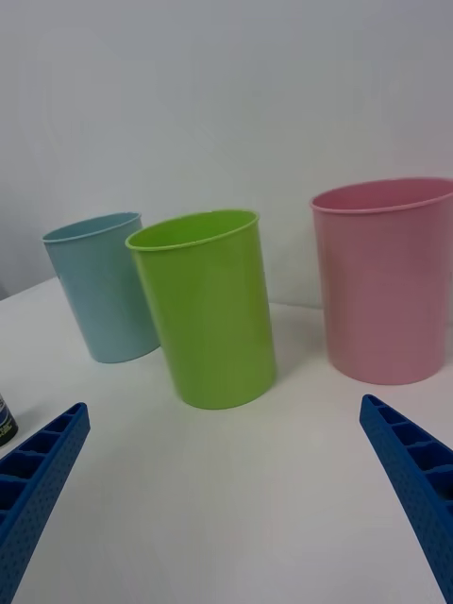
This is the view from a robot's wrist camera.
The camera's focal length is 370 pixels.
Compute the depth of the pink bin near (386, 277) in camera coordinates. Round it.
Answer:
37 centimeters
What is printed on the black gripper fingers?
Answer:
The gripper fingers are blue, with no visible print.
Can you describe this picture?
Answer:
Three plain bins in different colours stand on a white surface against a pale wall, with blue gripper fingers at the sides and part of a dark object at the left edge.
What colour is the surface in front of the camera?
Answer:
White.
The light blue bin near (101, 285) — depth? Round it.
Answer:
56 centimeters
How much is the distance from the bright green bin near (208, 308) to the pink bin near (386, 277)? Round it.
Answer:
18 centimeters
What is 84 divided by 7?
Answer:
12.
